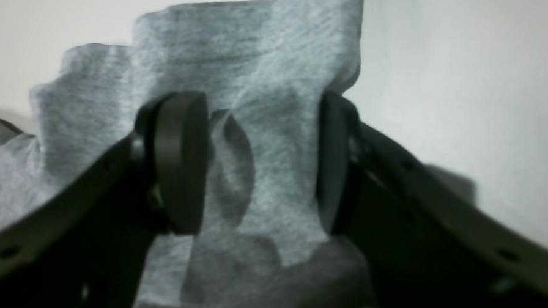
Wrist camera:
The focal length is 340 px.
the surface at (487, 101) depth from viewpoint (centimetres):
10.3
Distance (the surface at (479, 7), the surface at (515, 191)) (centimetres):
5.9
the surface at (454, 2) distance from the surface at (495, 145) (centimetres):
4.8
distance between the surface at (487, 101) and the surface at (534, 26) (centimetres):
2.6
